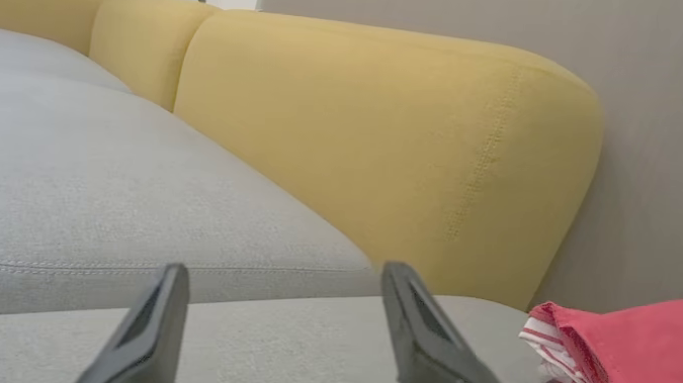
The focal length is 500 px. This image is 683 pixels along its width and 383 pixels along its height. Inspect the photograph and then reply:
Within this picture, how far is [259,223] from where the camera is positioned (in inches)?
25.11

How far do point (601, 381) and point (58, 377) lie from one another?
326 millimetres

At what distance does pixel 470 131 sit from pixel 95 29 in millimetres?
2230

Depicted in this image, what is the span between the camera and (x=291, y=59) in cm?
105.8

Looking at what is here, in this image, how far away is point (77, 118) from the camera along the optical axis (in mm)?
826

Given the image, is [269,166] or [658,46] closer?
[658,46]

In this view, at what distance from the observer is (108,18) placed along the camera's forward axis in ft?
7.137

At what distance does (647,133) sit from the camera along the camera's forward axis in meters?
0.831

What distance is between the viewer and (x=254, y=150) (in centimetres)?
110.4

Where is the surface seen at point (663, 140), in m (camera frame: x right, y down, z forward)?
(0.487, -0.075, 0.814)

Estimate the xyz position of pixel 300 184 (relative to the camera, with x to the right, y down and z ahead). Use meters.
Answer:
(-0.081, -0.013, 0.950)

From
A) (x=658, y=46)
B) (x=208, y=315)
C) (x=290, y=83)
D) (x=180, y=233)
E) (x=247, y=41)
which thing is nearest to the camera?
(x=208, y=315)

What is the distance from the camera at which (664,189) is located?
2.639 ft

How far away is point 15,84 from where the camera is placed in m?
0.997

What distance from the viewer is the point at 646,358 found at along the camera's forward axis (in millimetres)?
335

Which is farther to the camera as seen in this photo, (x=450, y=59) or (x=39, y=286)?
(x=450, y=59)

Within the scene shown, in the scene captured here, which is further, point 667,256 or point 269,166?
point 269,166

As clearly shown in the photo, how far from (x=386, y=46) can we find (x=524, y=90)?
0.263 meters

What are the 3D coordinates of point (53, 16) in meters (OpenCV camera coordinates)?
(-1.374, -0.843, 2.273)

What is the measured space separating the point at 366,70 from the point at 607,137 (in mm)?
412

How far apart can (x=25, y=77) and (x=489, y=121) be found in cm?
103.0

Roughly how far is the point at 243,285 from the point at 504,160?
39.3 cm

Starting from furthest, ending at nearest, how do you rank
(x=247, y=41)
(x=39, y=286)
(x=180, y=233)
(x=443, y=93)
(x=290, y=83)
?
(x=247, y=41), (x=290, y=83), (x=443, y=93), (x=180, y=233), (x=39, y=286)
